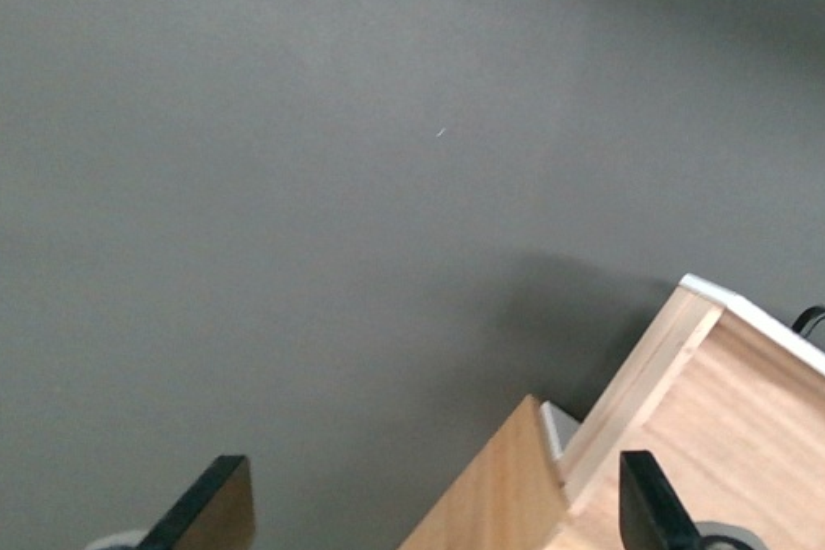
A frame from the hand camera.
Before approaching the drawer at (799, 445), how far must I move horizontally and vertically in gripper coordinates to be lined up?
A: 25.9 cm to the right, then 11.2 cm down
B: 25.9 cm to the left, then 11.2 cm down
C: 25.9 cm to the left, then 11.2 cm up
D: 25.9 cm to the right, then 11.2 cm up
A
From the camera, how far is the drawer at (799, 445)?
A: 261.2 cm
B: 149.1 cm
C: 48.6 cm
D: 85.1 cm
C
